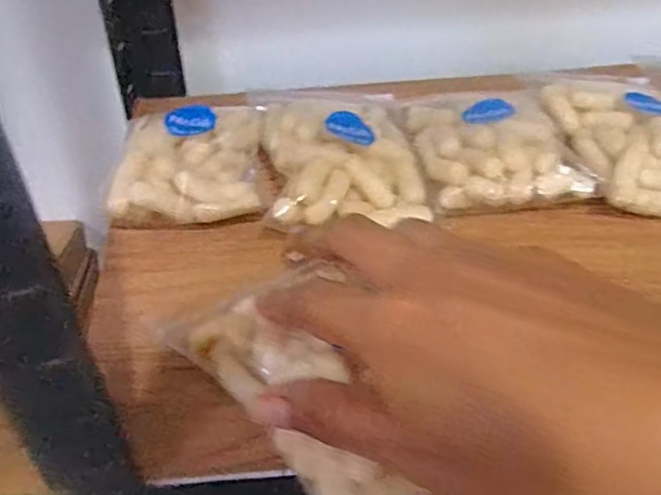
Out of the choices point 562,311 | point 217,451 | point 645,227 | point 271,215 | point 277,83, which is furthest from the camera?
point 277,83

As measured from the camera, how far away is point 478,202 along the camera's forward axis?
335 millimetres

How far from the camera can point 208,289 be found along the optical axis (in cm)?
30.7

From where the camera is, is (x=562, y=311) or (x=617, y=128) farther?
(x=617, y=128)

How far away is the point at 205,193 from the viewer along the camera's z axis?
319 mm

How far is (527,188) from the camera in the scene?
33.2 cm

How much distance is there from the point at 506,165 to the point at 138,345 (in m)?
0.20

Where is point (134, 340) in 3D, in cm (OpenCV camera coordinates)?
(-8.8, 4.2, 28.4)

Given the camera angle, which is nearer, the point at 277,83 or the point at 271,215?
the point at 271,215

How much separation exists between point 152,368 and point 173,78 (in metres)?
0.24

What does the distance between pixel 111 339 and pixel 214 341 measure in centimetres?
5.6

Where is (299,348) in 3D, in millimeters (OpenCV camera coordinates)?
(-12, 39, 245)

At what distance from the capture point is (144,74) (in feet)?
1.39

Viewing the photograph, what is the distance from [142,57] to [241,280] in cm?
19.4

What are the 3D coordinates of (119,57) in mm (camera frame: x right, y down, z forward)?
(-135, -121, 400)

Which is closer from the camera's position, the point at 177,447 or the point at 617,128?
the point at 177,447

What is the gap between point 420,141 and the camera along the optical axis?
38.2 centimetres

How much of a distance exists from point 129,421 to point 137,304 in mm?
64

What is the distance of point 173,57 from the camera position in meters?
0.43

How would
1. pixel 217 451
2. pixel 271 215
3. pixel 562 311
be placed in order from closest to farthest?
pixel 562 311
pixel 217 451
pixel 271 215

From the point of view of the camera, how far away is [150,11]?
1.326 ft

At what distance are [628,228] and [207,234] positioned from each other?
0.723 feet

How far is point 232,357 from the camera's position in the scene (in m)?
0.25
